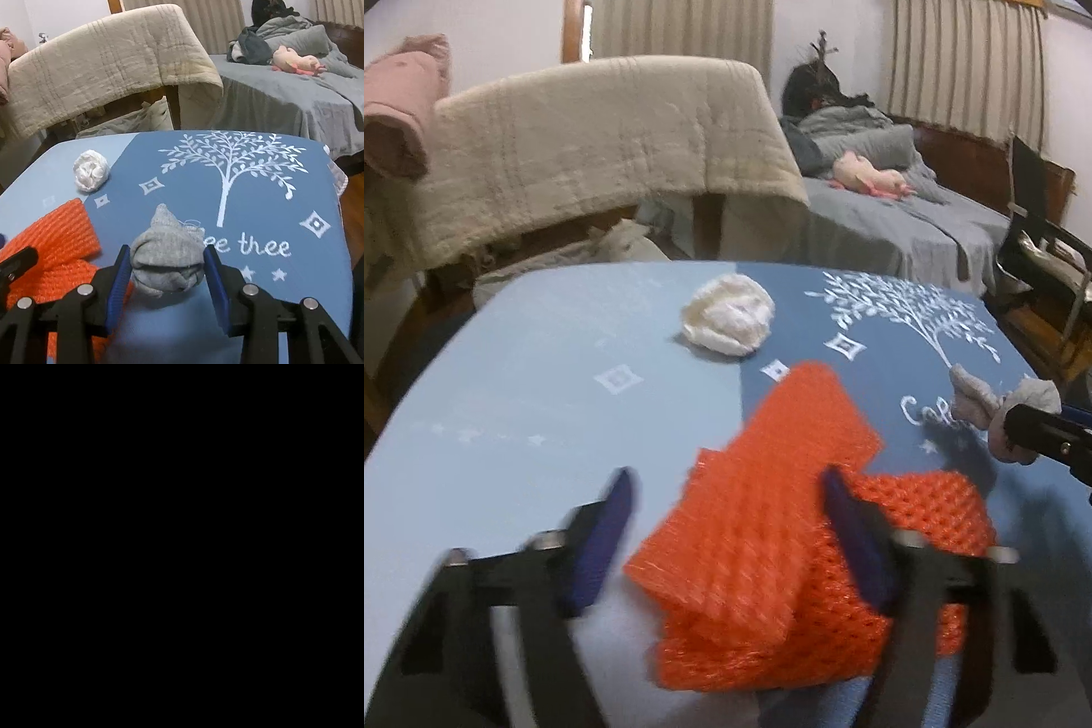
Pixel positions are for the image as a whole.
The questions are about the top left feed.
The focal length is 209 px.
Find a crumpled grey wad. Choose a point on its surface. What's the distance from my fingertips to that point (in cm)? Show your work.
Where the fingertips would meet: pixel (170, 257), depth ≈ 12.9 cm
Crumpled grey wad: pixel (167, 262), depth ≈ 11.1 cm
Ahead = object depth − fingertip depth = 11.1 − 12.9 = -1.8 cm
Right of the fingertips ≈ -0.1 cm
Down from the fingertips ≈ -0.2 cm
Distance = √(ahead² + right² + down²) = √((-1.8)² + (-0.1)² + (-0.2)²) = 1.8 cm
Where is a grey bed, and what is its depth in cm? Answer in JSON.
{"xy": [303, 93], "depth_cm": 56.8}
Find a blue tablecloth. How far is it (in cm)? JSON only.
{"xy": [269, 222], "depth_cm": 17.8}
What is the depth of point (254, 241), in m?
0.169
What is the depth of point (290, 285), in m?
0.130
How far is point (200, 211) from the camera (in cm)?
20.7
